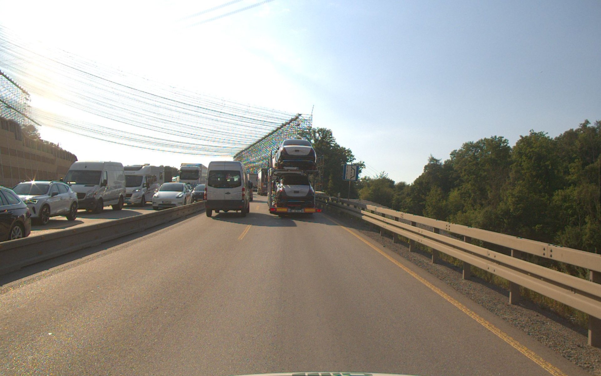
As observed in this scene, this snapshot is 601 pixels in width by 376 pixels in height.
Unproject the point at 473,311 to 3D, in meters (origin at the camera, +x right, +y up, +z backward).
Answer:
(2.13, -1.53, -6.40)

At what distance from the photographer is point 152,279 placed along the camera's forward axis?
27.0 ft

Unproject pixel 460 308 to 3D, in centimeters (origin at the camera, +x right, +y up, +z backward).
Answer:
(200, -152, -652)

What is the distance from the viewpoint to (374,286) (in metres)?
7.94

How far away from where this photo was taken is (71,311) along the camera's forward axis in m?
6.11

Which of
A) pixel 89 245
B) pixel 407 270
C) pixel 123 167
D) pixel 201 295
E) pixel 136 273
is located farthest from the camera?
pixel 123 167

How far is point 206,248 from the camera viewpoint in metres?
12.5

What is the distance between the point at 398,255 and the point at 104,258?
21.3ft

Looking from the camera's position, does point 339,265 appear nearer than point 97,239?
Yes

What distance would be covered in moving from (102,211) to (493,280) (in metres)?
22.2

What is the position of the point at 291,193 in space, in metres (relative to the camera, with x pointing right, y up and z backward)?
(-0.66, -0.40, -24.08)

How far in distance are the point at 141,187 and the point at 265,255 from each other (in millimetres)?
24487

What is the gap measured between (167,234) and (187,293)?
898cm

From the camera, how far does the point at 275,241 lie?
557 inches

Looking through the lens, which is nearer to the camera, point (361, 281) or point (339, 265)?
point (361, 281)

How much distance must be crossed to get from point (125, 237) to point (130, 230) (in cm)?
77

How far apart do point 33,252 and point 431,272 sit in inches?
294

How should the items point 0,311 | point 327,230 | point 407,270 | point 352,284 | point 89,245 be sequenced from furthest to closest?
point 327,230
point 89,245
point 407,270
point 352,284
point 0,311

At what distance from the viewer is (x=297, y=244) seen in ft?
44.2

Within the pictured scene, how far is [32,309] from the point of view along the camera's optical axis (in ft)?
20.7

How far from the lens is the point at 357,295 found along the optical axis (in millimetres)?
7257

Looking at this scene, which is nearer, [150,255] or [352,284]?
[352,284]

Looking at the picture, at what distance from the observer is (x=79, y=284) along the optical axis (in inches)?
305
